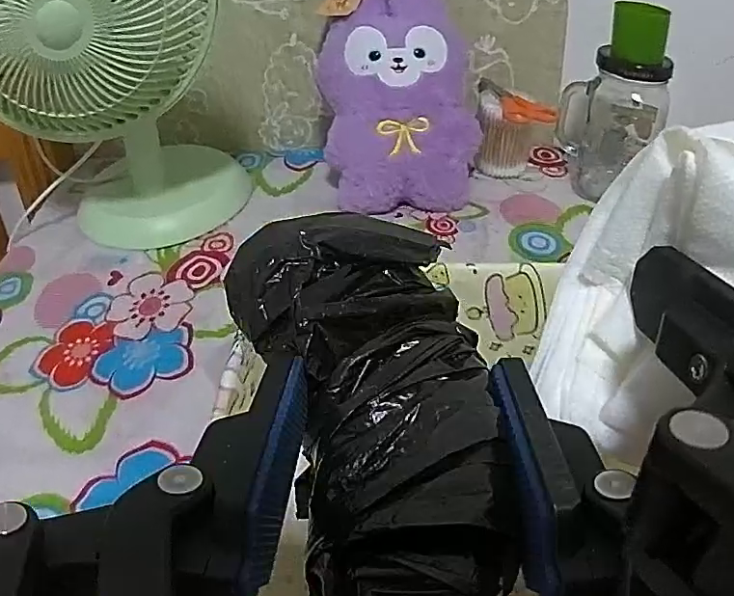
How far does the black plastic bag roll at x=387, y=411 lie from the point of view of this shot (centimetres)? It's about 10.5 centimetres away.
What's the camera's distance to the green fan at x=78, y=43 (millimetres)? About 331 millimetres from the camera.
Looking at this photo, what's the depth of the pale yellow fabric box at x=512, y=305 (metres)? 0.300 metres, roughly.
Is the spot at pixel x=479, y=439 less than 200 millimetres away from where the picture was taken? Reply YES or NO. YES
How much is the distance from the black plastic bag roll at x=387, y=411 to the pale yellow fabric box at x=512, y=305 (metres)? Looks like 0.208 metres.
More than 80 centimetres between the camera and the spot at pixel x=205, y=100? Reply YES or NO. NO
